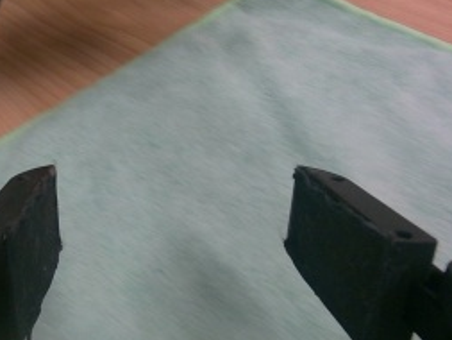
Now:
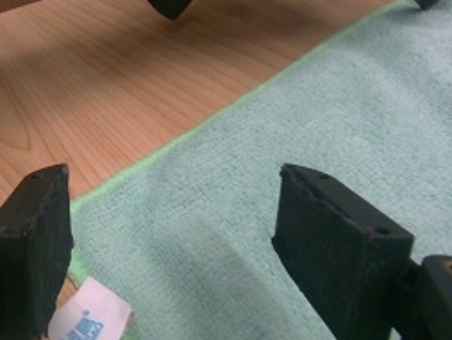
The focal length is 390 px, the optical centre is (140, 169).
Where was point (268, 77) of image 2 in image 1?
[128, 62]
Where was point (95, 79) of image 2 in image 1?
out of view
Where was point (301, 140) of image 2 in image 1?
[142, 113]
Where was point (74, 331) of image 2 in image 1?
out of view
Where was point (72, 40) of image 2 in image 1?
out of view
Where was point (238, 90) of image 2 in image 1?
[100, 73]
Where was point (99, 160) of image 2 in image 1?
out of view
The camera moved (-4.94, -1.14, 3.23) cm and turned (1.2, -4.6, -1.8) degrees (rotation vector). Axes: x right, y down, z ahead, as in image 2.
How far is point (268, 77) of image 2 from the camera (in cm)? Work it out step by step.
Match in image 1: (128, 62)
Lens distortion: small
Corrected for the turn = (128, 62) rotated by (-1.2, 4.6, 1.8) degrees = (163, 71)
Disparity in x = 163 − 268 = -105 px
Pixels from centre = 163 − 140 = 23 px
Depth = (focal length × move right − pixels from centre × move ahead) / disparity = (390 × (-4.94) − 23 × 3.23) / (-105) = (-1926.6 − 74.29) / (-105) = -2000.89 / (-105) = 19.1 cm
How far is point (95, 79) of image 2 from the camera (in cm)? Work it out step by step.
Match in image 1: out of view, so can't triangulate
Depth by eye ≈ 20.2 cm
